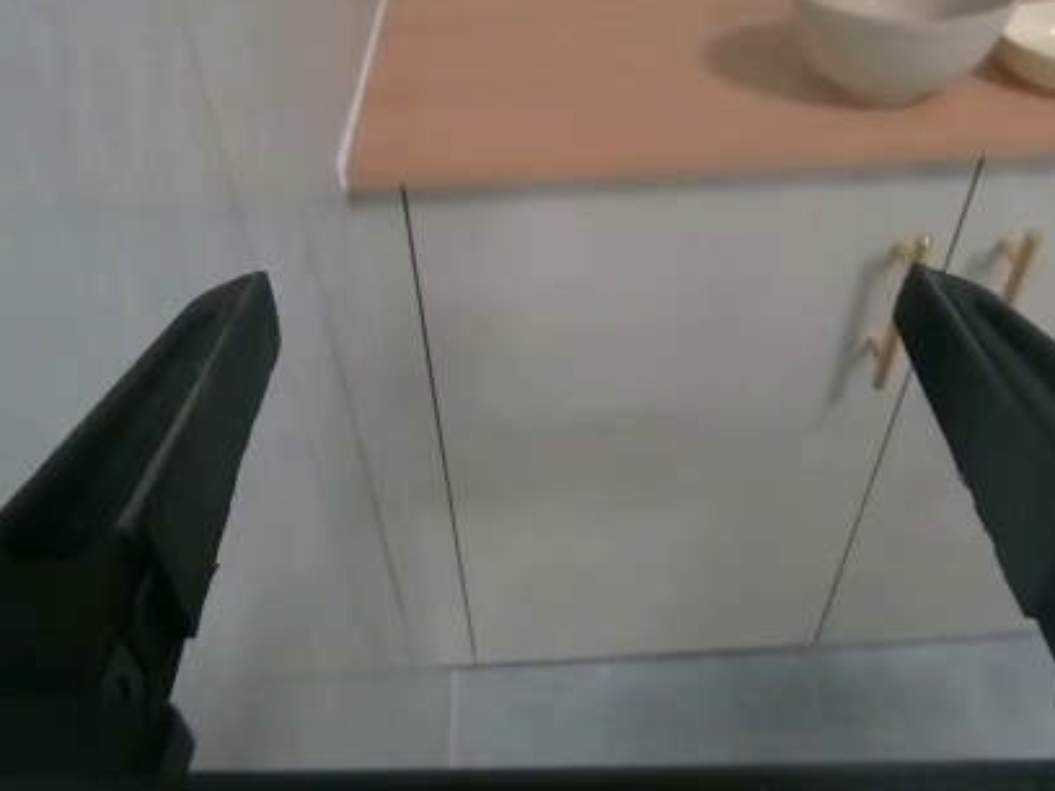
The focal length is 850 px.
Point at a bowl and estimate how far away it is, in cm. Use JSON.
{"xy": [870, 45], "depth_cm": 52.4}
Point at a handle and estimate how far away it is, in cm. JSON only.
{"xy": [1017, 249], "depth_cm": 60.8}
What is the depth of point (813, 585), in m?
0.911
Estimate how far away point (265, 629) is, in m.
0.344
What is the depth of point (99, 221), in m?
0.215
